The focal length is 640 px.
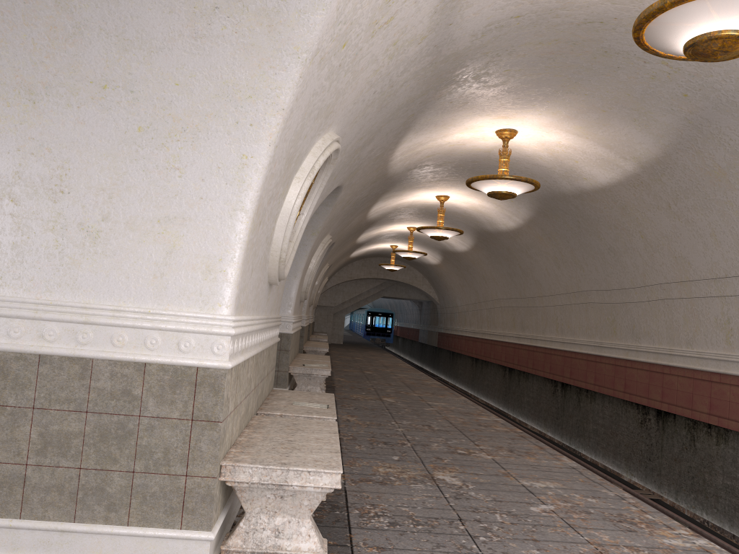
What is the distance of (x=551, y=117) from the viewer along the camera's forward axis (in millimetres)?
8053

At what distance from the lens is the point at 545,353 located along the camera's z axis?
48.4ft

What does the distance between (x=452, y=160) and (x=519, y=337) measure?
7658 mm

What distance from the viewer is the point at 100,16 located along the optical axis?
277cm

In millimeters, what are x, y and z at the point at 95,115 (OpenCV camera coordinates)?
(-1290, -760, 3016)

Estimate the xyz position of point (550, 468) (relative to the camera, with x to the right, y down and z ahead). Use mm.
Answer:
(1728, 1832, 6119)

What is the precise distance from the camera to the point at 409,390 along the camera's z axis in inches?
475

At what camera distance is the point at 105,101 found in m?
2.99

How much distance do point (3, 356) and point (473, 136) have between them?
7.20m

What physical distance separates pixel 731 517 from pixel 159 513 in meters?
7.57

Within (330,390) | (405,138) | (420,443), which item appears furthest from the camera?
(330,390)

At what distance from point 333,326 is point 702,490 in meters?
22.4

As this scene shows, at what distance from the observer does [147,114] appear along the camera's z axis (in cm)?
302

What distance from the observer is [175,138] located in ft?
10.0

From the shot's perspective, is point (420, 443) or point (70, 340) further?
point (420, 443)

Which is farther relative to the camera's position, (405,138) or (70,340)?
(405,138)

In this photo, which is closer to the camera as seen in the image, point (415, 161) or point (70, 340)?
point (70, 340)

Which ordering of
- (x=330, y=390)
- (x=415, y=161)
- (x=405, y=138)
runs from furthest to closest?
(x=330, y=390)
(x=415, y=161)
(x=405, y=138)

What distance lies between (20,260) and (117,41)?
1148 mm

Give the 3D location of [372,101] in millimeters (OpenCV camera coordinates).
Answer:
(21, -1431, 5213)

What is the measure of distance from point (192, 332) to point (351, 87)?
6.72 ft

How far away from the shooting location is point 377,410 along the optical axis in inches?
357

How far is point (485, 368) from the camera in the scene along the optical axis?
20.4 m
